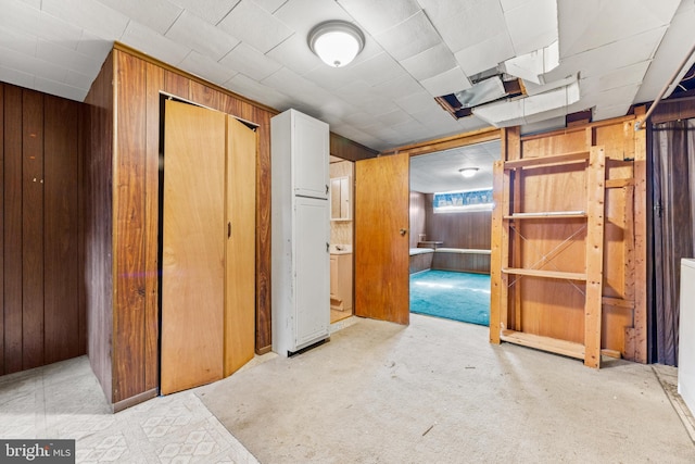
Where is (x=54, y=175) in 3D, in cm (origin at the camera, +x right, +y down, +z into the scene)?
(-264, -51, 253)

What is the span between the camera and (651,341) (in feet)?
8.10

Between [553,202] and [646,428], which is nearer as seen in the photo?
[646,428]

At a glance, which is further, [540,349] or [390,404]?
[540,349]

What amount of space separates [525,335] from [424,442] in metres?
1.98

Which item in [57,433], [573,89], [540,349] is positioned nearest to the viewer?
[57,433]

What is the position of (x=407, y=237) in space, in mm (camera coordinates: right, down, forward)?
(761, 69, 3551)

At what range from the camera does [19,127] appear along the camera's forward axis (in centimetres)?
236

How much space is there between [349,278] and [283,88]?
2.60 metres

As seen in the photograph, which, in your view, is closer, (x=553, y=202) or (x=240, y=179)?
(x=240, y=179)

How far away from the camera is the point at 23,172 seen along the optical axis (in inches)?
93.6

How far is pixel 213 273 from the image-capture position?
223 centimetres

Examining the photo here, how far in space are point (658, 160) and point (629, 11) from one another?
5.72 ft

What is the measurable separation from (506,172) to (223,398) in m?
3.33

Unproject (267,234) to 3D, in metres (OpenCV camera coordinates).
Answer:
(-0.79, 0.02, 2.79)

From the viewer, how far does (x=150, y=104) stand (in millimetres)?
1986

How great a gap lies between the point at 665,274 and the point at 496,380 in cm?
178

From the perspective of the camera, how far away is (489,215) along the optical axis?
8258 millimetres

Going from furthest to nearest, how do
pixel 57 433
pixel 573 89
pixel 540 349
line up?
1. pixel 540 349
2. pixel 573 89
3. pixel 57 433

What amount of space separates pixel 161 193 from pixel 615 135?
3.94m

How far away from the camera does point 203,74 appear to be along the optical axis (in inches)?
86.1

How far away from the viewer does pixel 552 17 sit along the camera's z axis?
1.50 metres

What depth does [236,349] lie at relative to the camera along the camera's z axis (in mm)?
2393
